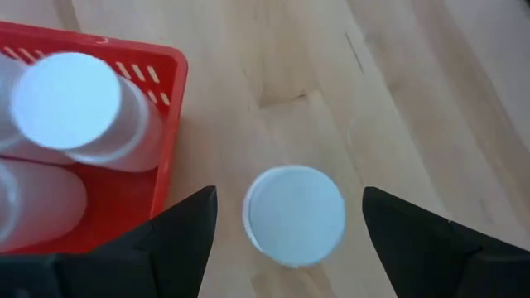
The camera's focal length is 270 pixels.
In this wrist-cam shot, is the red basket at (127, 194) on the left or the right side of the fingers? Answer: left
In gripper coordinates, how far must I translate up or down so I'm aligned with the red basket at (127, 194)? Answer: 2.2 centimeters down
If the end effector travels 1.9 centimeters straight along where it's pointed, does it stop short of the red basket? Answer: yes
